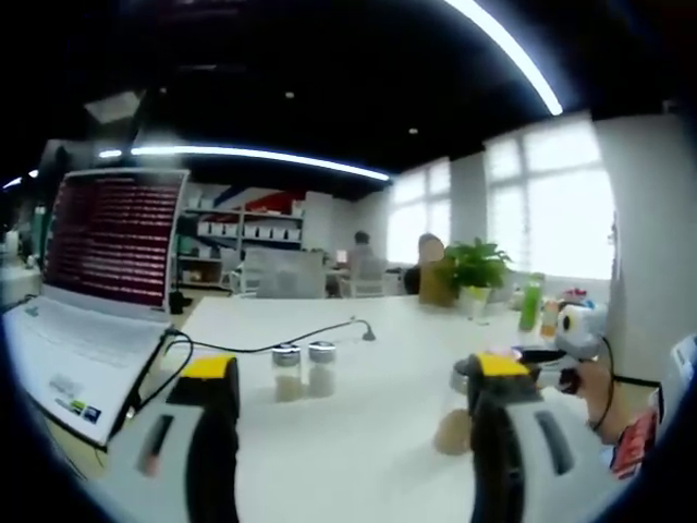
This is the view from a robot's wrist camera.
Prompt: Would you say point x=515, y=292 is behind the long white table at x=359, y=369, depth-wise, from the camera's view? Answer in JSON.
Response: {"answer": true}

Prompt: What is the true 3D distance from the seated person at x=357, y=253 to point x=270, y=333, in mm? Answer in JSON.
Response: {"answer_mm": 2319}

Prompt: Point x=425, y=223 — depth, in mm? Answer in JSON.
Response: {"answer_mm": 3523}

Prompt: From this vantage point, how far off is point x=270, y=333, in mm? Answer in JSON.
Response: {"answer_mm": 603}

